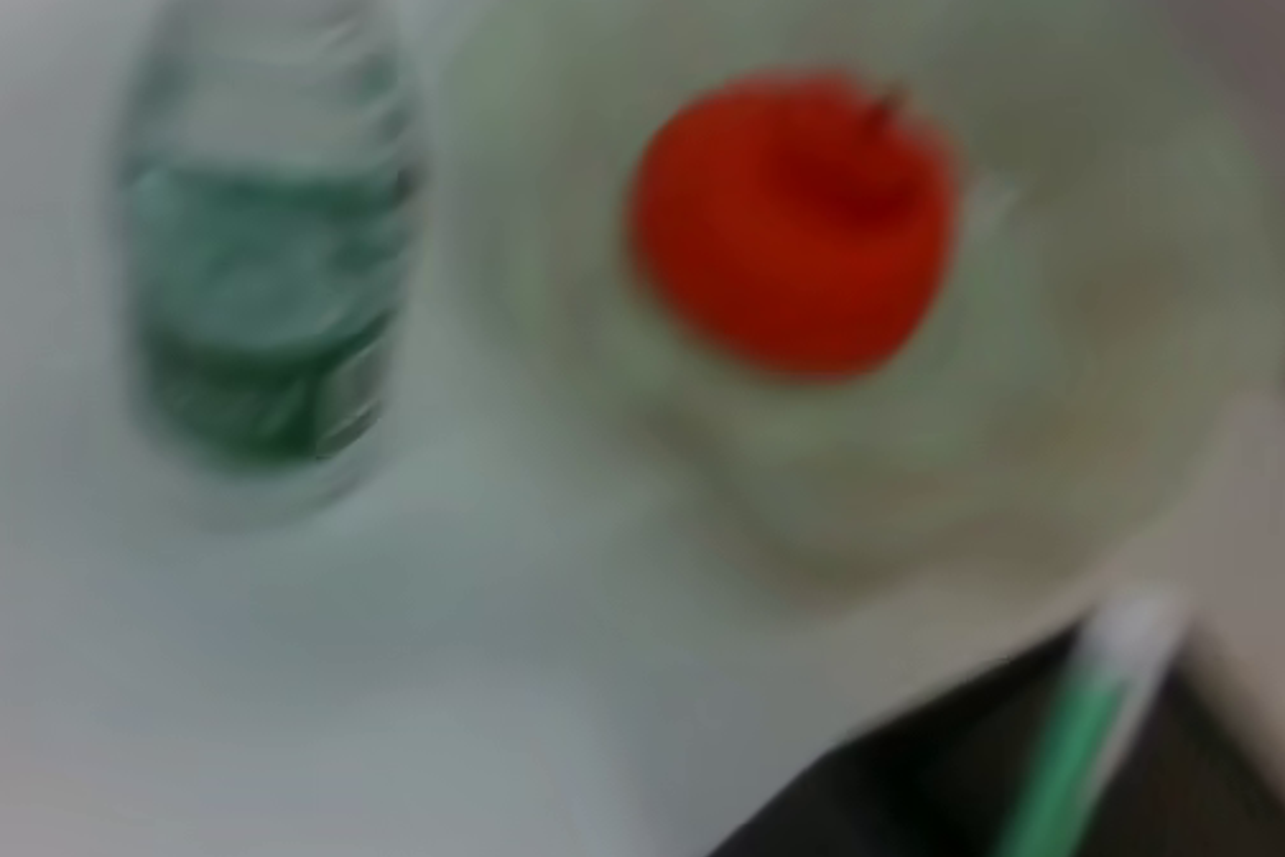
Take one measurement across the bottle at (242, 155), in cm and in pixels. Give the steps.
True size ≈ 5.4 cm
Opposite edges: (122, 143), (419, 175)
Apparent size = √((419 - 122)² + (175 - 143)²) = 299 px
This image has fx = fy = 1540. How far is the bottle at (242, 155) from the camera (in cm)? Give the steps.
Distance = focal length · true size / apparent size = 1540 · 5.4 / 299 = 27.8 cm
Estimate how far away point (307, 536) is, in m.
0.367
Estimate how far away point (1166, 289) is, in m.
0.403
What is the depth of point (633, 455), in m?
0.395
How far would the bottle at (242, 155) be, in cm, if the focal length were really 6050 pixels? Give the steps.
Distance = focal length · true size / apparent size = 6050 · 5.4 / 299 = 109.3 cm
